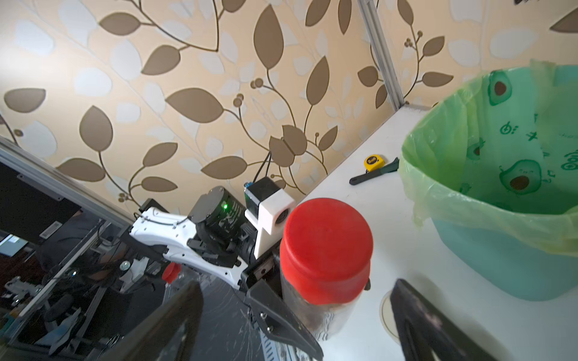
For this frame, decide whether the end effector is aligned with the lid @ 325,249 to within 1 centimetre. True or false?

False

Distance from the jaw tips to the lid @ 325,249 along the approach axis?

3.6 centimetres

